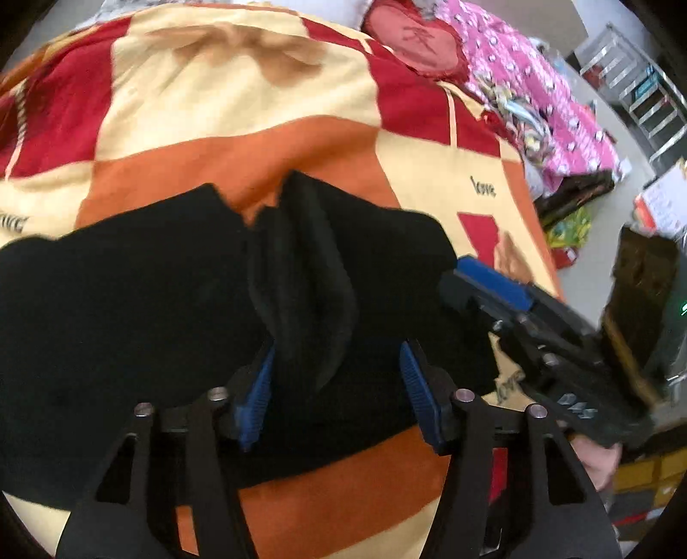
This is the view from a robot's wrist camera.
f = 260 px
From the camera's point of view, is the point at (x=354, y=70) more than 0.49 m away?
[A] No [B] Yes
A
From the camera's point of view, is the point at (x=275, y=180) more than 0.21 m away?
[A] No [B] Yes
A
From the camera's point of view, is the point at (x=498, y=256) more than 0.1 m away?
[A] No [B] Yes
B
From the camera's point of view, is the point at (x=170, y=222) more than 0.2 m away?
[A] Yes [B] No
B
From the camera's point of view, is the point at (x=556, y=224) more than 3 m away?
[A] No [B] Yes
A
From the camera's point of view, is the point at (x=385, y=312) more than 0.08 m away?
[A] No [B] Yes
B
